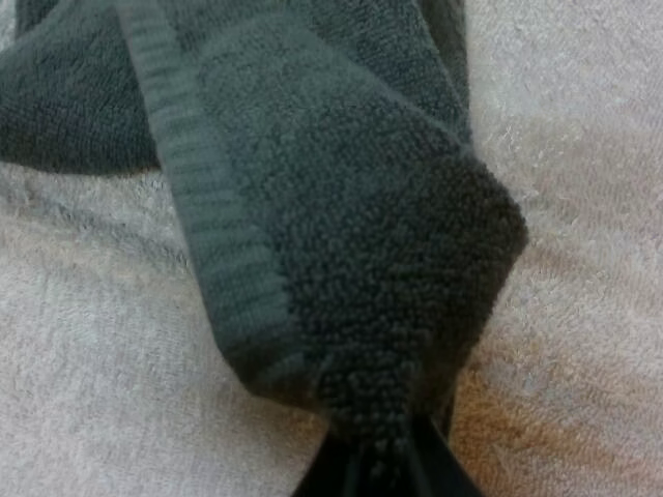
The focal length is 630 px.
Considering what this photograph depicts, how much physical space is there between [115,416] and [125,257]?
2.55 inches

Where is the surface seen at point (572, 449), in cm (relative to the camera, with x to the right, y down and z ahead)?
(9.8, 8.1, 26.8)

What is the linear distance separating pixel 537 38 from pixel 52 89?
19.4cm

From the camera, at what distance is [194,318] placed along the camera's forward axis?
25.9cm

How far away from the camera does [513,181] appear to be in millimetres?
266

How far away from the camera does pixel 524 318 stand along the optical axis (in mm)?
267

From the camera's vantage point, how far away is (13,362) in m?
0.26

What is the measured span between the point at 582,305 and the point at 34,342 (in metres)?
0.23

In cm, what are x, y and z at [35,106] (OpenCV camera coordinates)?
(-11.3, -5.7, 23.7)

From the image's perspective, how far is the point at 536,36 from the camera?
266 millimetres

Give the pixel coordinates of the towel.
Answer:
(363, 260)

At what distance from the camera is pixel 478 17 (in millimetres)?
265

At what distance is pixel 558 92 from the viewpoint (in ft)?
0.88

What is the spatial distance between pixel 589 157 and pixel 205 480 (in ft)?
0.68

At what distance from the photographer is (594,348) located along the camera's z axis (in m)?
0.27
